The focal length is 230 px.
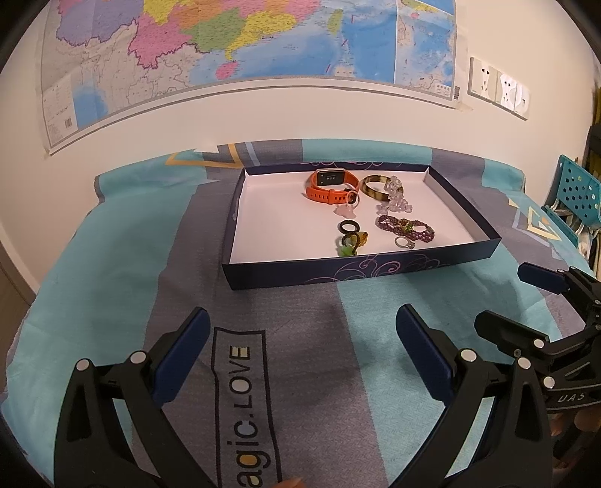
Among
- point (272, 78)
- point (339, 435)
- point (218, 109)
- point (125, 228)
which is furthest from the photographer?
point (218, 109)

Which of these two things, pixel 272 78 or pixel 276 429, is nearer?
pixel 276 429

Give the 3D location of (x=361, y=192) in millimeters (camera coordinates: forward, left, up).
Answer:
(310, -83, 70)

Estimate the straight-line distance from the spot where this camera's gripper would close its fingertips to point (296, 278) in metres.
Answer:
0.058

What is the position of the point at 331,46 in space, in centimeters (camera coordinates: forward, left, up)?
(26.3, -4.6, 30.7)

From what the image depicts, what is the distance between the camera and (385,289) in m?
0.190

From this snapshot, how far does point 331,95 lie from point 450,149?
27.7 cm

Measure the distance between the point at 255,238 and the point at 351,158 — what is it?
236 mm

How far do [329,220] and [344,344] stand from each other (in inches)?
5.70

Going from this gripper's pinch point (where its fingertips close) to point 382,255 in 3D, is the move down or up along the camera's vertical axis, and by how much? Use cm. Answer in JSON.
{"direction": "up", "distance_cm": 2.4}

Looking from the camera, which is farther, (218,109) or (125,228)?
(218,109)

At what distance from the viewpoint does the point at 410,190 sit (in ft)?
1.043

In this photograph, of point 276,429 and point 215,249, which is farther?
point 215,249

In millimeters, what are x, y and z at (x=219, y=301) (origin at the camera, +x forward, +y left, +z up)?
(180, 69, -49)

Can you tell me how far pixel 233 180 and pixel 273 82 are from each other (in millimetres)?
173

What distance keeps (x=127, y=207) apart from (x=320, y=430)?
1.306 ft

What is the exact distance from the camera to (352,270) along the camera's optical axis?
0.189 metres

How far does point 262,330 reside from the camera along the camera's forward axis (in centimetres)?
16.3

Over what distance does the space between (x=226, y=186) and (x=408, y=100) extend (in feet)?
1.143

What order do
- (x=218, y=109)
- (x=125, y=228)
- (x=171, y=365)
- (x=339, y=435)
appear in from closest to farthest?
1. (x=171, y=365)
2. (x=339, y=435)
3. (x=125, y=228)
4. (x=218, y=109)

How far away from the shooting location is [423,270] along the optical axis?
0.672 ft

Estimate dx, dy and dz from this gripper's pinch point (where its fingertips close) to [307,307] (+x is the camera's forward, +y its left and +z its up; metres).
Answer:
(0.049, -0.004, -0.017)

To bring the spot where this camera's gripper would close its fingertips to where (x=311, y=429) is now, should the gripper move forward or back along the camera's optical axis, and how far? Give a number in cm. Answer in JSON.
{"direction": "back", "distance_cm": 2.3}

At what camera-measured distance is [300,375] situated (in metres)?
0.137

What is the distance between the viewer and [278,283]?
190mm

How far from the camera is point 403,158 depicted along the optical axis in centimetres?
37.8

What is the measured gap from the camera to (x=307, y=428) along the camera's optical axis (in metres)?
0.108
